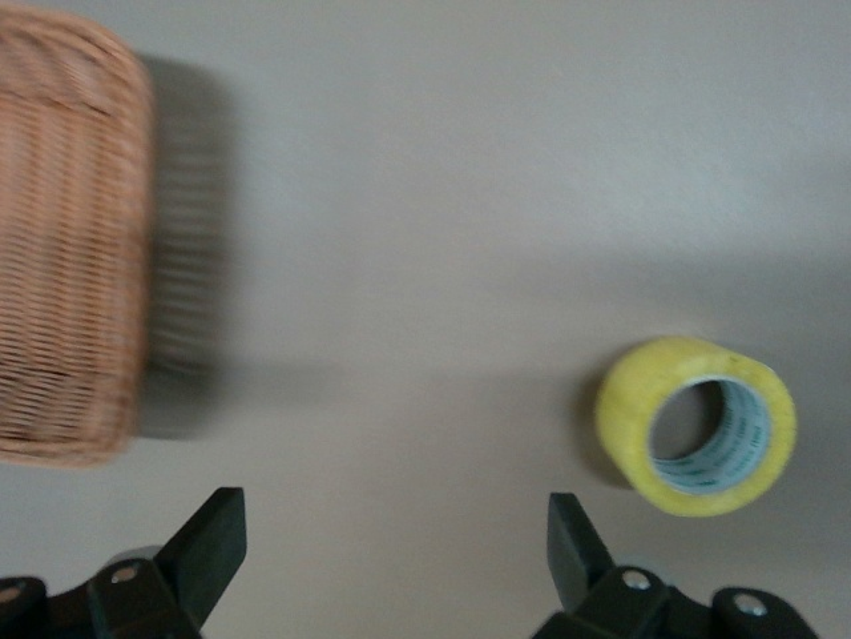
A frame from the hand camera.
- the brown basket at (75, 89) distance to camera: 295 mm
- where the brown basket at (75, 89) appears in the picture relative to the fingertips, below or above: Above
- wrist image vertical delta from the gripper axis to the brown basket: Up: 186 mm
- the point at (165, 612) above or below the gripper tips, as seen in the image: Below
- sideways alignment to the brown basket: Left: 195 mm
